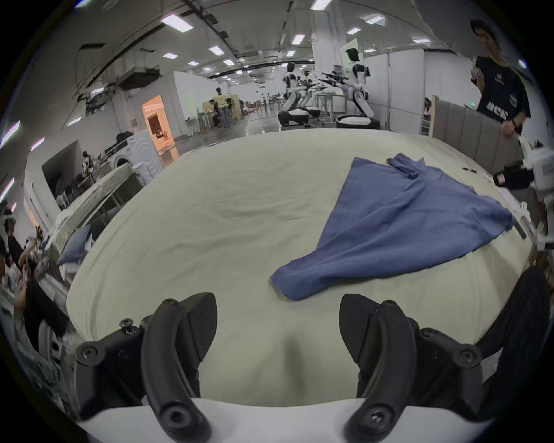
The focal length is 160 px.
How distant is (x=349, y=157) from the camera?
49.0 centimetres

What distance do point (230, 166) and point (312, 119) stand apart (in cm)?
437.0

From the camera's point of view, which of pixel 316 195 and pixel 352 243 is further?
pixel 316 195

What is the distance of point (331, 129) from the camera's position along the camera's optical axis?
0.87 meters

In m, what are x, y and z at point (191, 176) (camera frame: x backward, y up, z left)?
(-0.570, 0.182, 0.337)

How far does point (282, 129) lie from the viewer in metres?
3.33

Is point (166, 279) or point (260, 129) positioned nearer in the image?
point (166, 279)

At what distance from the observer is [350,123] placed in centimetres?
205.9

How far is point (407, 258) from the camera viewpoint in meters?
0.18

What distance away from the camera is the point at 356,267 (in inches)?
7.25

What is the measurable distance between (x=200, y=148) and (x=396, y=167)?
1.12 m

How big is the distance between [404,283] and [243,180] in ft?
1.44

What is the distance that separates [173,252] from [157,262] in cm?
4.0

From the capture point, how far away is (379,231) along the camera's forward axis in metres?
0.23

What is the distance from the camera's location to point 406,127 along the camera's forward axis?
203.4 cm

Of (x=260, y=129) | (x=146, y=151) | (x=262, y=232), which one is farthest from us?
(x=260, y=129)

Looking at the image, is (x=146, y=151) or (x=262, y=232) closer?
(x=262, y=232)

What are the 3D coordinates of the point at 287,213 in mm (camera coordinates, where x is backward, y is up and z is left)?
(-308, 17, -19)

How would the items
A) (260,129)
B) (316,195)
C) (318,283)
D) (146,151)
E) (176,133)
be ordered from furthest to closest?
(176,133), (260,129), (146,151), (316,195), (318,283)

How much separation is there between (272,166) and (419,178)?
1.428 feet

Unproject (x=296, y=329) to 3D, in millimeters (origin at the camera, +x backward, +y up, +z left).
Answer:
(-158, -120, -21)

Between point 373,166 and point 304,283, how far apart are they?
41.3cm

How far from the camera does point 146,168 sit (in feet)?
5.33
